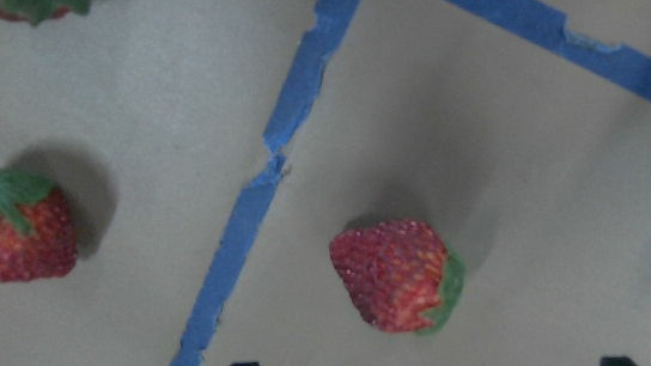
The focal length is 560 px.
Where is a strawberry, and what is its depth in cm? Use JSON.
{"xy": [402, 278], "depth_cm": 14.5}
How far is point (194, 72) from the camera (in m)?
0.149
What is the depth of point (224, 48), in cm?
14.6
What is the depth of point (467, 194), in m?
0.163
